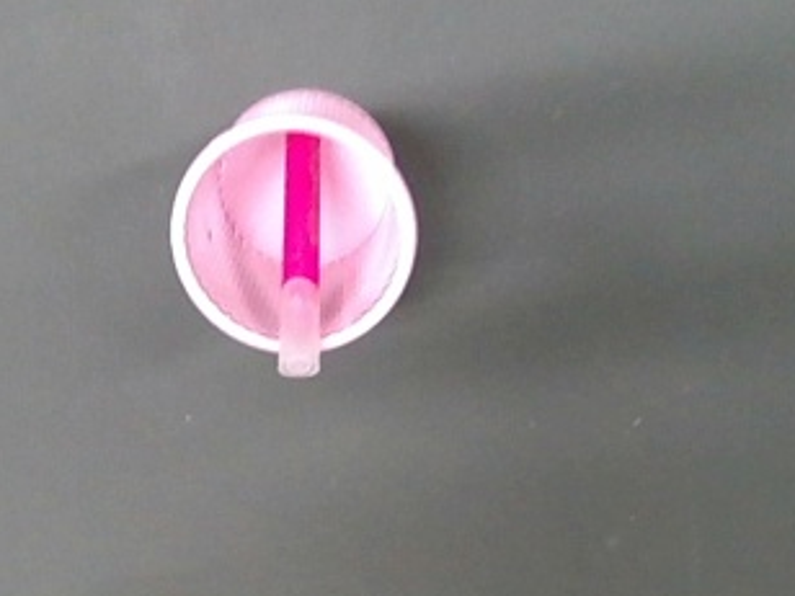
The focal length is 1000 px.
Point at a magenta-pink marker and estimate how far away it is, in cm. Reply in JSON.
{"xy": [295, 225], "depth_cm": 39.4}
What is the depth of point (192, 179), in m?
0.359
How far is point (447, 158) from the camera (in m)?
0.447
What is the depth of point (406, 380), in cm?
49.4
